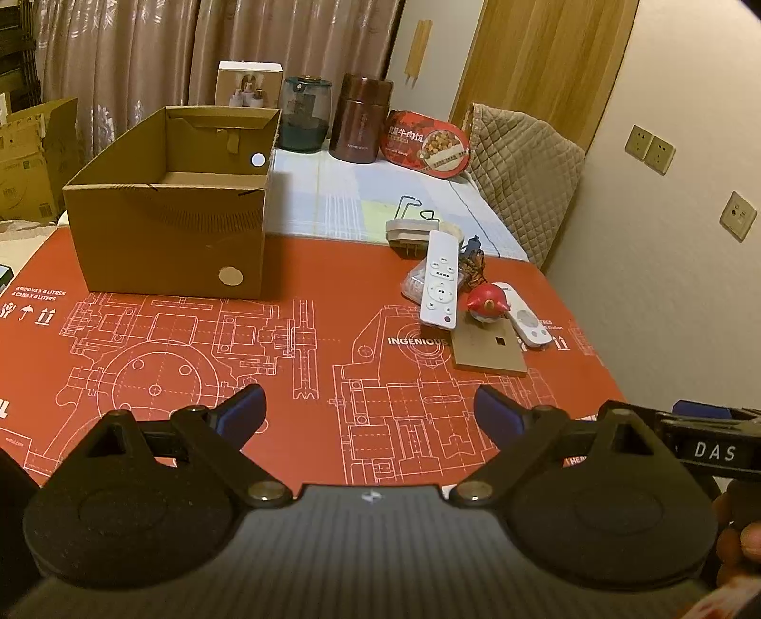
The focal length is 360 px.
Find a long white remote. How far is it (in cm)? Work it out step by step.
Location: (440, 284)
Edge pixels: (424, 278), (457, 281)
Size in the image = sqrt((457 - 424)^2 + (281 - 278)^2) = 33 px
Physical size ≈ 3.9 cm
Depth = focal length * physical size / size in the image = 360 * 3.9 / 33 = 42.5 cm
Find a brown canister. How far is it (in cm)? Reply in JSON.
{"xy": [363, 102], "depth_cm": 65.4}
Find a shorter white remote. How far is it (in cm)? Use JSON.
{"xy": [532, 332], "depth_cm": 40.4}
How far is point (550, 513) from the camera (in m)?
0.05
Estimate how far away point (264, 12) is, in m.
1.13
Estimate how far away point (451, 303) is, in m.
0.38
